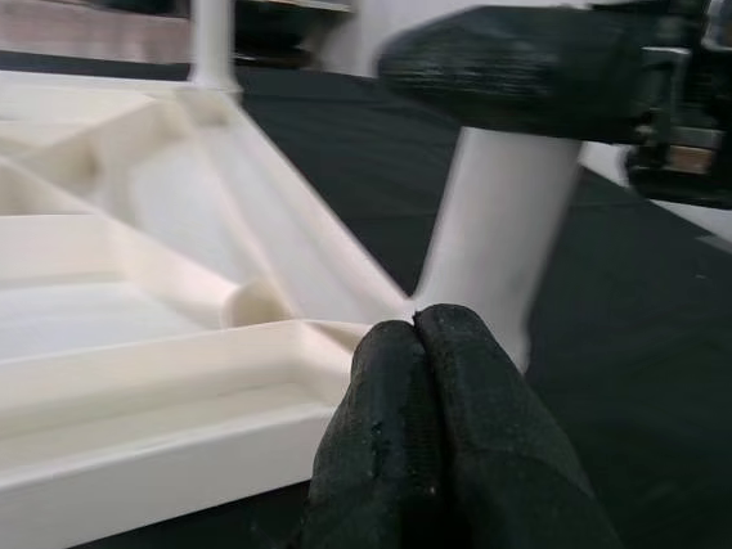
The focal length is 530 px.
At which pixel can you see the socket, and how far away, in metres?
(485,293), 0.160 metres

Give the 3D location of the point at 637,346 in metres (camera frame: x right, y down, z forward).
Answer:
(0.172, 0.046, 0.325)

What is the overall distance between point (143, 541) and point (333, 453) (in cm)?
14.0

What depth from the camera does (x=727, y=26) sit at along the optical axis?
0.362 feet

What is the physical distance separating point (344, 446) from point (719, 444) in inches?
10.57

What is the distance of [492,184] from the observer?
14.4 cm

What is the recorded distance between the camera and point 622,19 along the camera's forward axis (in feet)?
0.393

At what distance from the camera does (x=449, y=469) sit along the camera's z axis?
2.38 inches

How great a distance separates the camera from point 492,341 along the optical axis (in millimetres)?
81

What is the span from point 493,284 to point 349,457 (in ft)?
0.349

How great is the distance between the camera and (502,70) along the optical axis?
0.408ft

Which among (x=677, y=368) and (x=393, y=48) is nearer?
(x=393, y=48)

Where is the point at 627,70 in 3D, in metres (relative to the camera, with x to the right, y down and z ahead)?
(0.061, -0.048, 0.120)

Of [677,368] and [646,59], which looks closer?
[646,59]

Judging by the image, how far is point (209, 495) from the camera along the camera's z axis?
0.575 ft

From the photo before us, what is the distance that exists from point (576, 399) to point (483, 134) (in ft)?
0.604

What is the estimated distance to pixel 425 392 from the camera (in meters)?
0.070

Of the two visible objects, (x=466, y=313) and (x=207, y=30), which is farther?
(x=207, y=30)
